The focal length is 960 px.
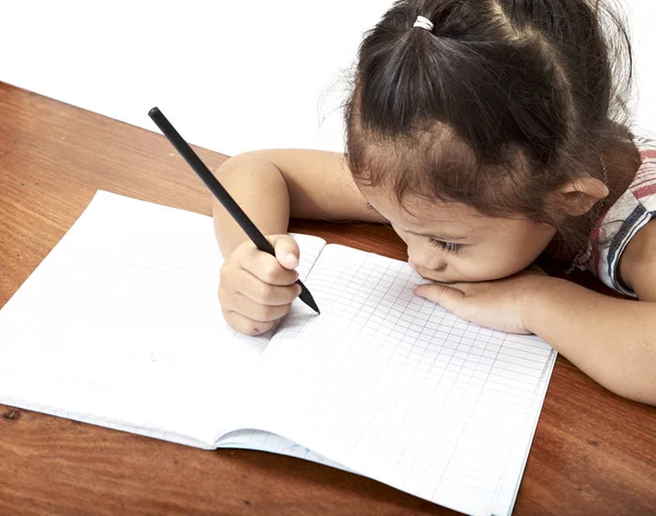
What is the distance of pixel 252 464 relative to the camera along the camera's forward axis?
711mm

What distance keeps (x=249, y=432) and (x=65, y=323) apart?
20 cm

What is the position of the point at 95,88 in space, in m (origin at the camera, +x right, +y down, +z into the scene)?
(-0.30, -0.22, 1.22)

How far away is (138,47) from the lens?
1295mm

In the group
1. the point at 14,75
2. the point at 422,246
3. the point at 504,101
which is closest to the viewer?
the point at 504,101

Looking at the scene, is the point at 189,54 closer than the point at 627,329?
No

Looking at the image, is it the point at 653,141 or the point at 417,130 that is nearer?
the point at 417,130

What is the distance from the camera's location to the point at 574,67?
735 mm

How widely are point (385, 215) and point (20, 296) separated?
1.05 ft

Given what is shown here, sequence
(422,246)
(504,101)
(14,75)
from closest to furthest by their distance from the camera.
(504,101), (422,246), (14,75)

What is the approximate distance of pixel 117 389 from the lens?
747 mm

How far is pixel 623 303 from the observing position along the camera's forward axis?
810mm

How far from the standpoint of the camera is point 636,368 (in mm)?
769

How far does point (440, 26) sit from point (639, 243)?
11.9 inches

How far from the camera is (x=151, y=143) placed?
3.53 feet

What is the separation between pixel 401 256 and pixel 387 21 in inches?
10.2

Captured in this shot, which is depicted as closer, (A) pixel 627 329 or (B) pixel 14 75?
(A) pixel 627 329

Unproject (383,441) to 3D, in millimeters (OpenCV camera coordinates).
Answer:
(41, 135, 708)

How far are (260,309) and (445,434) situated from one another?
0.18m

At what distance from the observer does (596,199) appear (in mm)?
797

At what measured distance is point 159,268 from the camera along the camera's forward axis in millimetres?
877

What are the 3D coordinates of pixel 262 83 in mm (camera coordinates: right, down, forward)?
(-85, -229, 1259)

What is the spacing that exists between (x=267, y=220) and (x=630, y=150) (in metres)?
0.35
